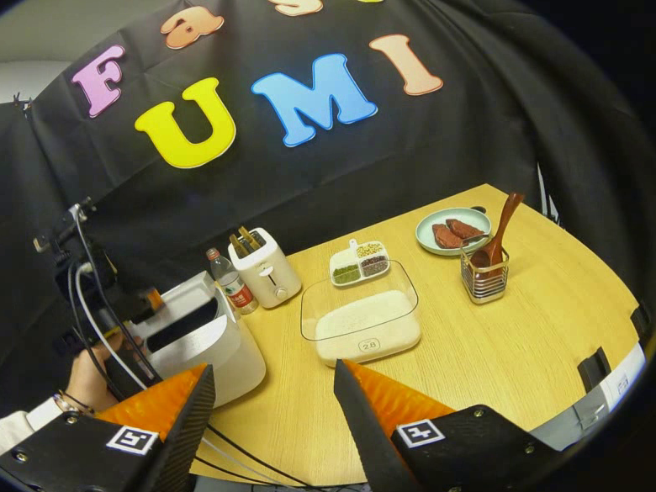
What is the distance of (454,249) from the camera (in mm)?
594

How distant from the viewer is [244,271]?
623 millimetres

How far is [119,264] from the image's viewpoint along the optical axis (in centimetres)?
83.3

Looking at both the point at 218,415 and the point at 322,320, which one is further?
the point at 322,320

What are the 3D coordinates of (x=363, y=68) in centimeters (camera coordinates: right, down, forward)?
(16.4, -67.8, 72.6)

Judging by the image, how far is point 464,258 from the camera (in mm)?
478

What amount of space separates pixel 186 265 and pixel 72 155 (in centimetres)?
71.5

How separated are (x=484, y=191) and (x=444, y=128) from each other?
0.286 meters

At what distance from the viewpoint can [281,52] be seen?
2.185 feet

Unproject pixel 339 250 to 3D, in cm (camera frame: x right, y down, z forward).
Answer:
(3.6, 1.4, 82.3)

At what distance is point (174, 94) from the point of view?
0.652m

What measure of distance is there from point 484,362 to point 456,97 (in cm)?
94.9

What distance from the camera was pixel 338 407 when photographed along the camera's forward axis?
371 millimetres

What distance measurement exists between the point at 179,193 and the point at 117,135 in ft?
1.183

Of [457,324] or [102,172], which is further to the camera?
[102,172]

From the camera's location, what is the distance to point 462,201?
0.786 meters

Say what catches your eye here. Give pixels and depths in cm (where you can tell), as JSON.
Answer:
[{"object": "toaster", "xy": [265, 270], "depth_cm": 63.1}, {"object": "wire chopstick holder", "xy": [484, 278]}, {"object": "white rice cooker", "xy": [213, 350]}, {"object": "small bottle", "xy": [232, 283], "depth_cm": 65.1}]

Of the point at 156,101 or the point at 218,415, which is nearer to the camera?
the point at 218,415
